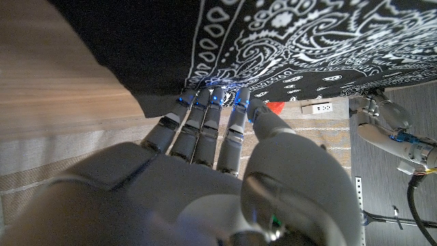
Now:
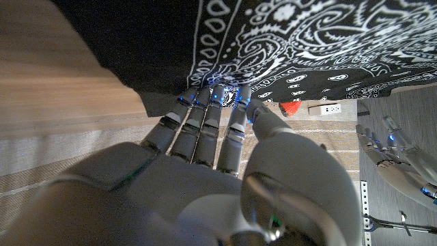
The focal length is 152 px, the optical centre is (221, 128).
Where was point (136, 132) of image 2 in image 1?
[137, 132]
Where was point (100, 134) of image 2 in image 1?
[103, 134]
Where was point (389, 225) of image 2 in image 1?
[382, 220]
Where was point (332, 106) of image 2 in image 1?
[323, 105]
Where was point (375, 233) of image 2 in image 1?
[368, 227]
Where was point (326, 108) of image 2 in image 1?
[317, 107]
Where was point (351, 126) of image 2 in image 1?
[343, 124]
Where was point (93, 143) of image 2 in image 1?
[96, 142]
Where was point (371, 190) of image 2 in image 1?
[365, 186]
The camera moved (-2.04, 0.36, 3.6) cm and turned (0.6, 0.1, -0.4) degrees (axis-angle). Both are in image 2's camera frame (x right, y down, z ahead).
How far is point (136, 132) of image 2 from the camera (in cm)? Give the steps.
Match in image 1: (137, 132)
Lens distortion: small
Without the rotation = (137, 132) rotated by (-0.6, -0.1, 0.4) degrees = (137, 133)
Shift in x = 137 - 136 = 1 px, too small to triangulate
Depth by eye ≈ 60.4 cm
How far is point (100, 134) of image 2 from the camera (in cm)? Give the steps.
Match in image 1: (103, 134)
Lens distortion: small
Without the rotation = (103, 134) rotated by (-0.6, -0.1, 0.4) degrees = (102, 135)
Shift in x = 102 - 100 = 2 px, too small to triangulate
Depth by eye ≈ 57.2 cm
